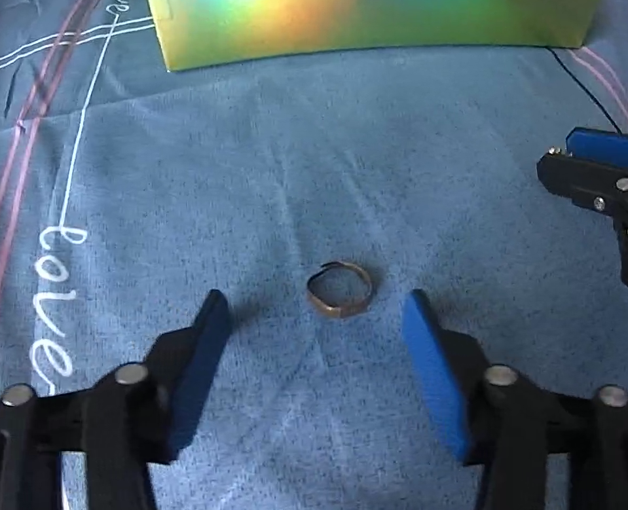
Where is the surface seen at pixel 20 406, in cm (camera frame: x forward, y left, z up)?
(6.2, 5.9, -3.4)

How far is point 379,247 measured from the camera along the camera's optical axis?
0.143 m

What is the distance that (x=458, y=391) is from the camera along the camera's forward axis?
7.8cm

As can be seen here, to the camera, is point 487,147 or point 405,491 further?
point 487,147

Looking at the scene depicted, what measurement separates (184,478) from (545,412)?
0.324 ft

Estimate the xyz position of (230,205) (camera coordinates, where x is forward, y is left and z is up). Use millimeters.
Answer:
(152, 32, 19)

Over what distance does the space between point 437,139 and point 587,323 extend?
102 mm

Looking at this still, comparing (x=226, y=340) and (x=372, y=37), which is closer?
(x=226, y=340)

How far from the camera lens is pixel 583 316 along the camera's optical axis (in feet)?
0.415

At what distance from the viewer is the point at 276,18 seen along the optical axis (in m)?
0.172

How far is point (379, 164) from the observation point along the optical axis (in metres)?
0.161

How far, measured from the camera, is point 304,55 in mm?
197

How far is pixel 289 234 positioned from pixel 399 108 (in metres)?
0.084

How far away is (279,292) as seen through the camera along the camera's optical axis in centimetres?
13.5

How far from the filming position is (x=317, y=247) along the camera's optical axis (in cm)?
14.4

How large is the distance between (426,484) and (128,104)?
0.209 m

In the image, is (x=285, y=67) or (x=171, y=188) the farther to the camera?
(x=285, y=67)

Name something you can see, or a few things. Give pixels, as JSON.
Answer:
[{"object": "bronze ring", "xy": [340, 298]}]
